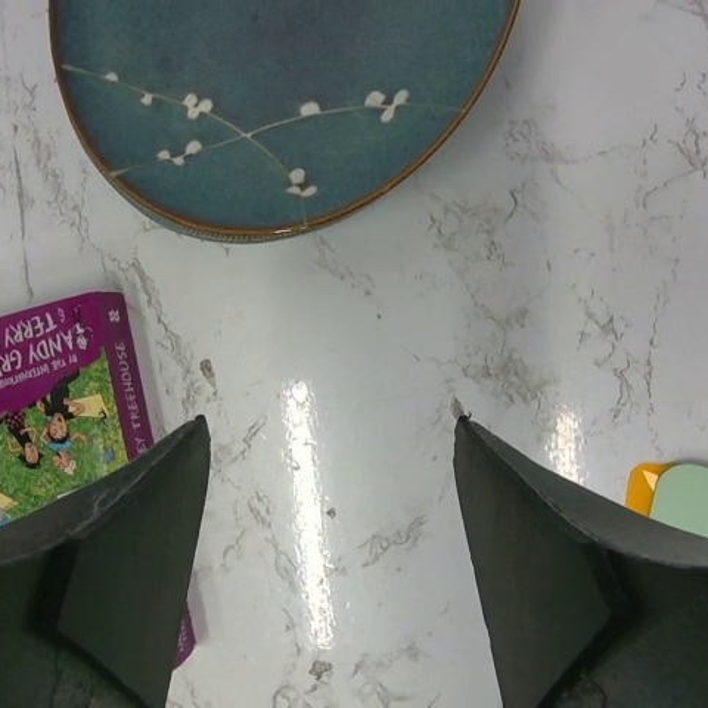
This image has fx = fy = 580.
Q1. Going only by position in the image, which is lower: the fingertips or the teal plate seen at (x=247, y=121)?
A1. The fingertips

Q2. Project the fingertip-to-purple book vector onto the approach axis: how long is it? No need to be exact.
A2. 4 inches

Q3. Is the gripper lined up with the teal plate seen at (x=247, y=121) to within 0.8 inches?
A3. No

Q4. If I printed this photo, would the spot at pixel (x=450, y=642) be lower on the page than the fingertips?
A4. Yes

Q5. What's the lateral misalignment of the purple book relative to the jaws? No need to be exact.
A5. Left by 6 inches

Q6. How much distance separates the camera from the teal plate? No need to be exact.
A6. 10 inches

